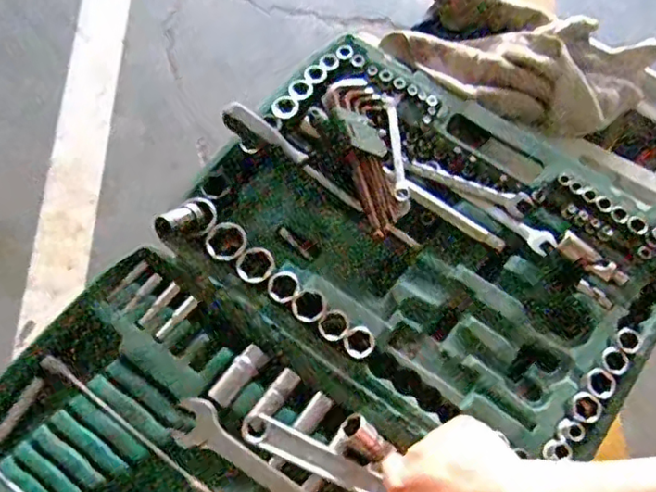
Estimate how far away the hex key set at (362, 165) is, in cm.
58.9
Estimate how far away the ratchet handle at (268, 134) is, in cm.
59.0
